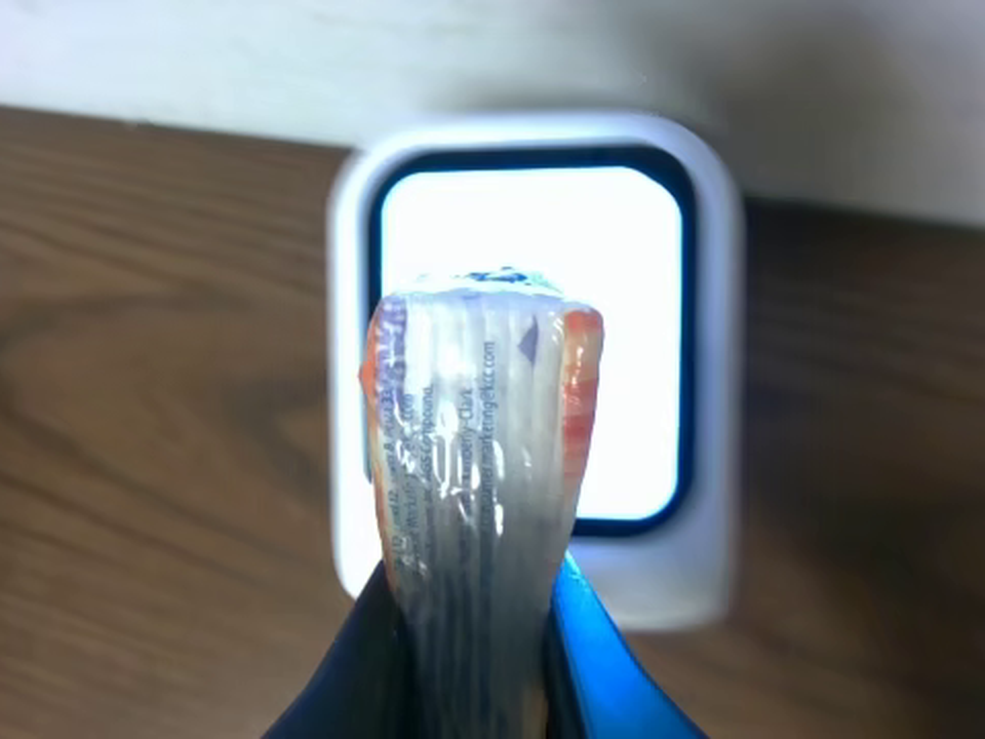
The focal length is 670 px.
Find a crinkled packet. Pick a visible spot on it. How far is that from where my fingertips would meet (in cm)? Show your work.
Where the fingertips would meet: at (458, 611), depth ≈ 9.5 cm
Crinkled packet: at (481, 345), depth ≈ 7.4 cm
Ahead = object depth − fingertip depth = 7.4 − 9.5 = -2.1 cm
Right of the fingertips ≈ 0.3 cm
Down from the fingertips ≈ -3.7 cm
Distance = √(ahead² + right² + down²) = √((-2.1)² + 0.3² + (-3.7)²) = 4.3 cm
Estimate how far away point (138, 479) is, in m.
0.230
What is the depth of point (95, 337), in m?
0.247
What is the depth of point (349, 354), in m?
0.151
